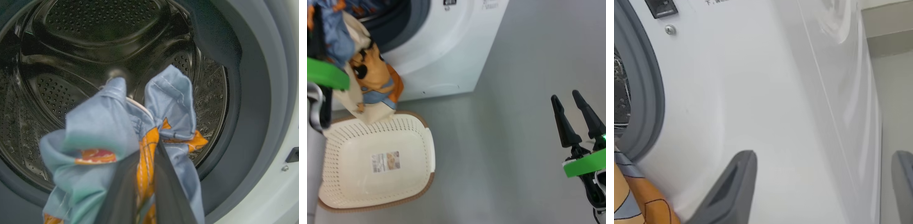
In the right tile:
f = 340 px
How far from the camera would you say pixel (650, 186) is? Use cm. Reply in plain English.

From the viewpoint of this photo, pixel (650, 186) is 41.0 centimetres away.

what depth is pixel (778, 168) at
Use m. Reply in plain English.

The camera is separated from pixel (778, 168) by 0.317 metres.

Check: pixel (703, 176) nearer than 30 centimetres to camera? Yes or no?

no

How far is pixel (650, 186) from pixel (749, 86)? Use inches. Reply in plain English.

The segment joining pixel (650, 186) and pixel (749, 86) has a length of 8.3 inches.

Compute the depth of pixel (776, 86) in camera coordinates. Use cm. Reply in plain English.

Pixel (776, 86) has a depth from the camera of 26.1 centimetres.

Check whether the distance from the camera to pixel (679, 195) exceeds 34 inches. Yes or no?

no

